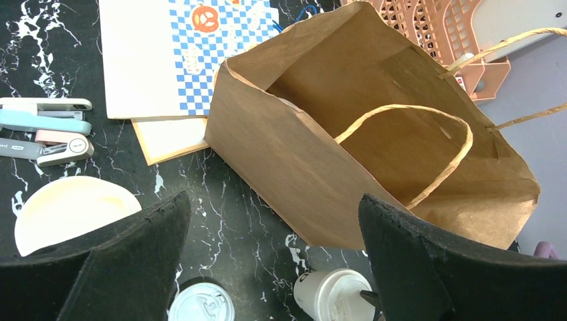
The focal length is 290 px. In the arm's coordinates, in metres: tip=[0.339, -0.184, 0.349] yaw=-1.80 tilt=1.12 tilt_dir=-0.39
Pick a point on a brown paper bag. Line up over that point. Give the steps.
Brown paper bag: pixel (339, 65)
Spot straight below the gripper: (208, 217)
Offset right in the image: about 0.099 m
Offset up in the image: about 0.148 m
Image right, in the arm's axes = (cos(yaw), sin(yaw)) = (cos(-1.80), sin(-1.80)) = (-0.227, -0.974)
Image up, in the arm's axes = (-sin(yaw), cos(yaw)) = (0.974, -0.227)
Move = offset right * image right + offset up * image up = 0.099 * (-0.227, -0.974) + 0.148 * (0.974, -0.227) = (0.122, -0.130) m
Goal = tip + move = (0.339, -0.184) + (0.122, -0.130) = (0.461, -0.314) m
Length of the move = sqrt(0.122^2 + (-0.130)^2) = 0.178 m
Already lined up (within 0.02 m)? 0.178 >= 0.02, so no
